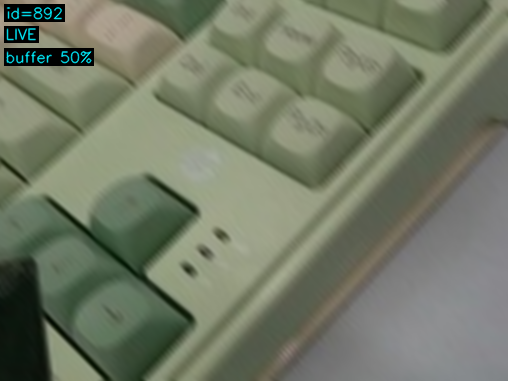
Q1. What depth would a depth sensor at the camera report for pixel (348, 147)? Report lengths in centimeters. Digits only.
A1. 14.0

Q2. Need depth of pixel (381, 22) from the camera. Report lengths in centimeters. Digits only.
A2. 15.8

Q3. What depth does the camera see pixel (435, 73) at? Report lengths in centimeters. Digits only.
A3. 14.8

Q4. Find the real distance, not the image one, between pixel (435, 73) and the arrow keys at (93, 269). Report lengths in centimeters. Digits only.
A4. 8.7

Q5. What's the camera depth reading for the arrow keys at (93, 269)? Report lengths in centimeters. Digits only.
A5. 13.4

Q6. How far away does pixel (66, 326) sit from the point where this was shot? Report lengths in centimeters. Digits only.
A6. 13.0

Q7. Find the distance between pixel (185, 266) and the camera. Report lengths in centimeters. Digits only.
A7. 13.5

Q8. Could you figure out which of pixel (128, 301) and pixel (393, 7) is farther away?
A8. pixel (393, 7)

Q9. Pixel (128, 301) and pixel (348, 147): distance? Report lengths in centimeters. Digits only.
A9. 5.6

